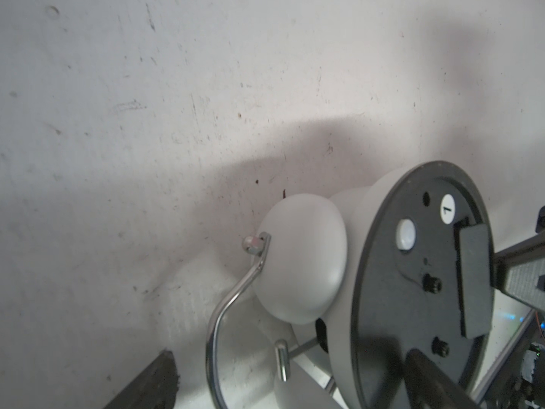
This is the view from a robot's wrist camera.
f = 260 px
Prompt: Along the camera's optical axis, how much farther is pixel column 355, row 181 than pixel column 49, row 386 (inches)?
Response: approximately 3.3in

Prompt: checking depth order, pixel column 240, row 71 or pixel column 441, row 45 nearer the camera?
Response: pixel column 240, row 71

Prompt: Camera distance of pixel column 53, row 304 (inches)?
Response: approximately 3.3in

